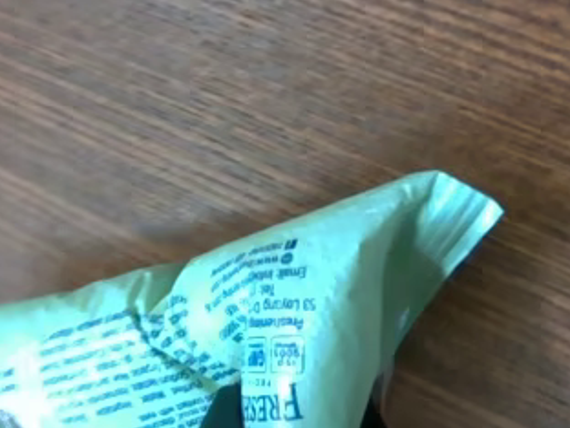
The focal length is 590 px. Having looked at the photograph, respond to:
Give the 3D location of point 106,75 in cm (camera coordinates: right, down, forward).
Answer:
(-3.4, -2.6, 11.4)

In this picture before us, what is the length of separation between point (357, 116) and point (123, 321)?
0.055 metres

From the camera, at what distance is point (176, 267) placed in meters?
0.111

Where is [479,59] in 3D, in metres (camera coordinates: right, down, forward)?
(0.029, -0.023, 0.086)

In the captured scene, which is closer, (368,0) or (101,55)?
(368,0)

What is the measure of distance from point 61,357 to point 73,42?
0.198 ft

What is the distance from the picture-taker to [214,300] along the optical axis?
9.6 centimetres

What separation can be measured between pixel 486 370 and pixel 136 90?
0.081 m

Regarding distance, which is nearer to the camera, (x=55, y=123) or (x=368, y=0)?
(x=368, y=0)

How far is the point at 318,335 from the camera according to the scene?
0.248 ft

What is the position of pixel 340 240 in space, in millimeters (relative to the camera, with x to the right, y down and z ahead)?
(8, 4, 81)

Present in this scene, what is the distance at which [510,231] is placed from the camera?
0.091 metres

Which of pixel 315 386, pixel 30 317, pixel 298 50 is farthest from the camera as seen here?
pixel 30 317

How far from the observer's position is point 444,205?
3.45 inches

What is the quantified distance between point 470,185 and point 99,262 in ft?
0.262

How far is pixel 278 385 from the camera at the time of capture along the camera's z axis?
7.4 cm

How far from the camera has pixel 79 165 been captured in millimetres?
123

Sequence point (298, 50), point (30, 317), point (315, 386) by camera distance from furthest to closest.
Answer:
point (30, 317), point (298, 50), point (315, 386)

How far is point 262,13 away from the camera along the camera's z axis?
0.319 ft

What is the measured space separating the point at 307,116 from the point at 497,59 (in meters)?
0.031

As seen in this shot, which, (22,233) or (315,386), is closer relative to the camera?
(315,386)

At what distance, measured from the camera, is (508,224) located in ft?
0.299
